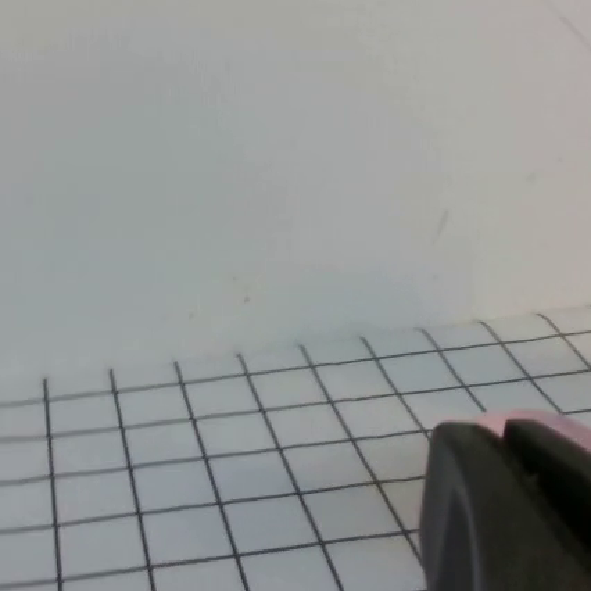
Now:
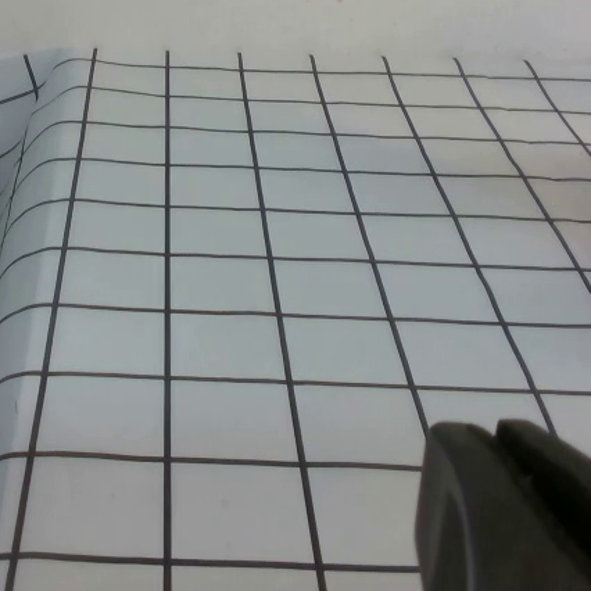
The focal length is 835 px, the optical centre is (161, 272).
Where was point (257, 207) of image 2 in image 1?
[144, 566]
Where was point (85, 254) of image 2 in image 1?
out of view
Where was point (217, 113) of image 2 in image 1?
[96, 449]
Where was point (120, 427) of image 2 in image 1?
out of view
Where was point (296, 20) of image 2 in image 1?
[157, 336]
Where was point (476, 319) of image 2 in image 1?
out of view
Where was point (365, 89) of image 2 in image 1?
[228, 395]
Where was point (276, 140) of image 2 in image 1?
[155, 473]
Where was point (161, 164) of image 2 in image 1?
[50, 525]
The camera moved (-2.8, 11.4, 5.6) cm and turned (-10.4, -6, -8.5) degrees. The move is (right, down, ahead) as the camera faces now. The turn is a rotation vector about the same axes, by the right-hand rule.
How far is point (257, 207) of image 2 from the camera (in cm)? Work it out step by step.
Match in image 1: (144, 566)
Lens distortion: small
Without the rotation = (144, 566) rotated by (10.4, 6, 8.5) degrees = (200, 406)
Shift in y = 406 − 207 = 199 px
Pixels from centre = 406 − 272 = 134 px
Depth = (focal length × move down − pixels from centre × move ahead) ÷ shift = (835 × 11.4 − 134 × 5.6) ÷ 199 = (9519 − 750.4) ÷ 199 = 8768.6 ÷ 199 = 44.1 cm
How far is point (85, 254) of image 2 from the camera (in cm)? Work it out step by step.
Match in image 1: out of view, so can't triangulate
Depth by eye ≈ 40.7 cm
